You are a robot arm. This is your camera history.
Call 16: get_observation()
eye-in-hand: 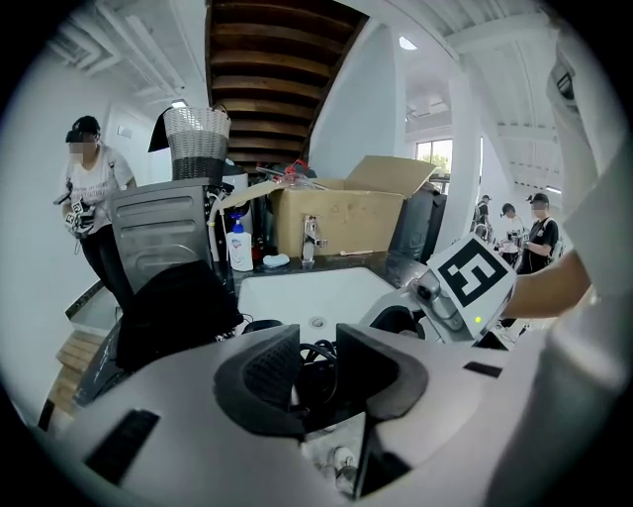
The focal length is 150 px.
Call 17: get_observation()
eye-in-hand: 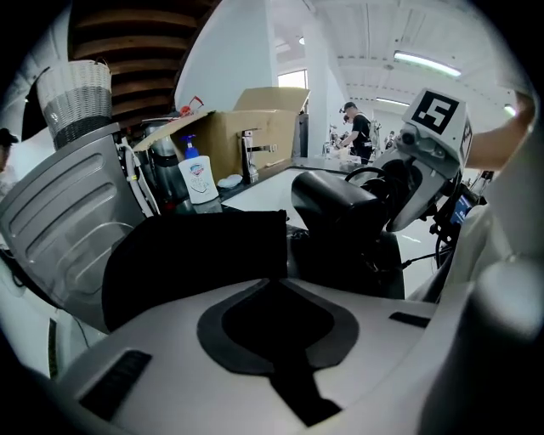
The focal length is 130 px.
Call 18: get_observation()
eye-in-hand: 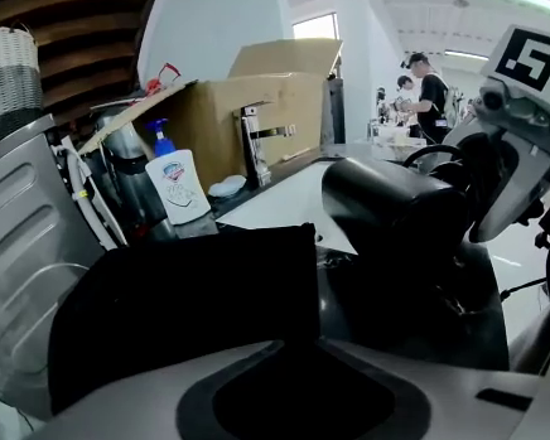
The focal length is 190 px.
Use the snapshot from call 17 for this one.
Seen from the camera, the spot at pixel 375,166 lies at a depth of 0.16 metres.
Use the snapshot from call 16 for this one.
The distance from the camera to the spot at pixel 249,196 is 0.45 metres.
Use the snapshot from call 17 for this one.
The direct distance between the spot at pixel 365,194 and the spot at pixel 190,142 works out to 0.35 metres.
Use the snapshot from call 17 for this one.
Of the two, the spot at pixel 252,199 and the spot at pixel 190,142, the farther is the spot at pixel 252,199.
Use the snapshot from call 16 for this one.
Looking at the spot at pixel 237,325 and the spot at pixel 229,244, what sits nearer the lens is the spot at pixel 237,325.
